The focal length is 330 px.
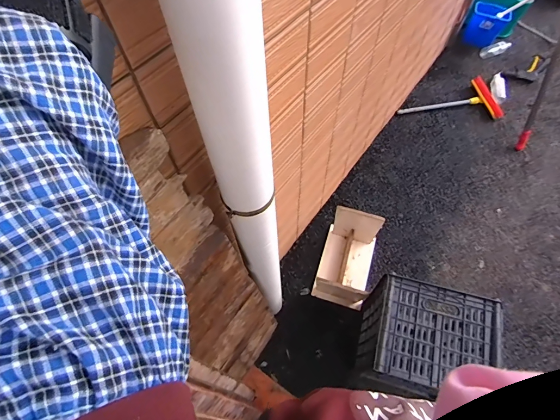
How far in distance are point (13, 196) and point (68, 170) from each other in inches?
1.02

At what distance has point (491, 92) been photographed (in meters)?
1.88

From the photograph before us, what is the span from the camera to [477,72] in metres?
2.07

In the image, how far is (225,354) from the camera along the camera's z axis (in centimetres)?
100.4

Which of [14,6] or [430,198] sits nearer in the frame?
[14,6]

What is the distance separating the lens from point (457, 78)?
6.668ft

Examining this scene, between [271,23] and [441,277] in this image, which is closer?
[271,23]

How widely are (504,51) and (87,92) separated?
2626 mm

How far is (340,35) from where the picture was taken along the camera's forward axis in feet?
2.72

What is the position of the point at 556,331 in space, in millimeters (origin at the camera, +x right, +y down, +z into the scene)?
(1098, 483, 1317)

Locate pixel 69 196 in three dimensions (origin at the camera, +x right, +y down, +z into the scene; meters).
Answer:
(-0.106, -0.007, 0.167)

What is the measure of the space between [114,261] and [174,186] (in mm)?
366

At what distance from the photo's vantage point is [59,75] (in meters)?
0.17

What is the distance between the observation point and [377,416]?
0.28m

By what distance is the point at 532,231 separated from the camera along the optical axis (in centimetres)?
153.8

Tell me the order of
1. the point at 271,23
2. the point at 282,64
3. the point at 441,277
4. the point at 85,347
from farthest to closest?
1. the point at 441,277
2. the point at 282,64
3. the point at 271,23
4. the point at 85,347

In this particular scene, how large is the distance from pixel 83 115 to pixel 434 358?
1.01 metres

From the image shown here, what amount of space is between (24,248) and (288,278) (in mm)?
1353

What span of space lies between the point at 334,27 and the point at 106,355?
826 mm

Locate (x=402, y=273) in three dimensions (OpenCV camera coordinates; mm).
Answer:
(543, 282, 1475)

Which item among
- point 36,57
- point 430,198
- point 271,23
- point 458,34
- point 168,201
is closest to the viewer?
point 36,57

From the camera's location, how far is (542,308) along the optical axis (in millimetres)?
1363

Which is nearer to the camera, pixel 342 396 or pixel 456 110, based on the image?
pixel 342 396
